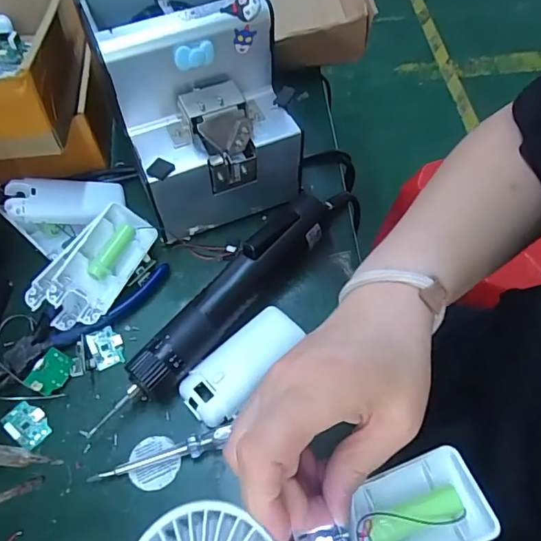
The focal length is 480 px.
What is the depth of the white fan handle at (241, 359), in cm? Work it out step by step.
Opposite edges: (284, 313), (193, 415)
Actual size ≈ 9.8 cm
Apparent size = sqrt((284 - 193)^2 + (415 - 313)^2) = 137 px
Depth = focal length * actual size / apparent size = 480 * 9.8 / 137 = 34.3 cm
